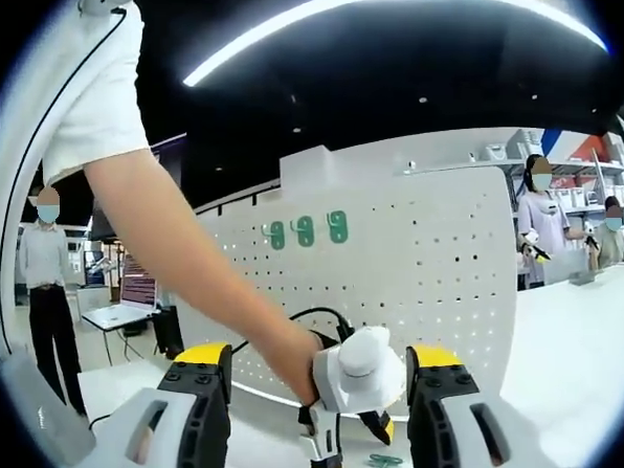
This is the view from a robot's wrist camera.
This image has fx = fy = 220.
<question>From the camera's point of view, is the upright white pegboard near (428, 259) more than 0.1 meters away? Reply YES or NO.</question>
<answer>YES</answer>
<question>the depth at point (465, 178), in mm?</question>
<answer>233 millimeters</answer>
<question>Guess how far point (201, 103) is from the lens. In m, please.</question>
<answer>2.031 meters</answer>
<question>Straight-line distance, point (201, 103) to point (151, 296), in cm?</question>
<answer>235.6 centimeters</answer>
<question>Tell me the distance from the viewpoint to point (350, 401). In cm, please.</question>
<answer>14.3 centimeters</answer>
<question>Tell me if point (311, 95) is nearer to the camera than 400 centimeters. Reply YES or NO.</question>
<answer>YES</answer>
